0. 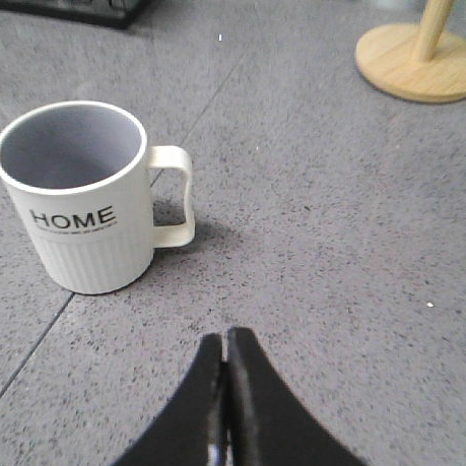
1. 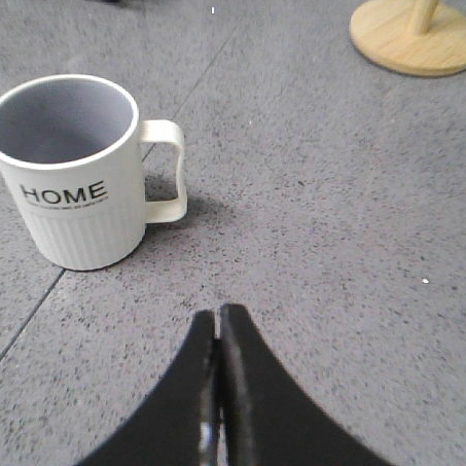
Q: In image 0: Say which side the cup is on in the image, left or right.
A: left
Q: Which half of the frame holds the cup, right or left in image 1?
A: left
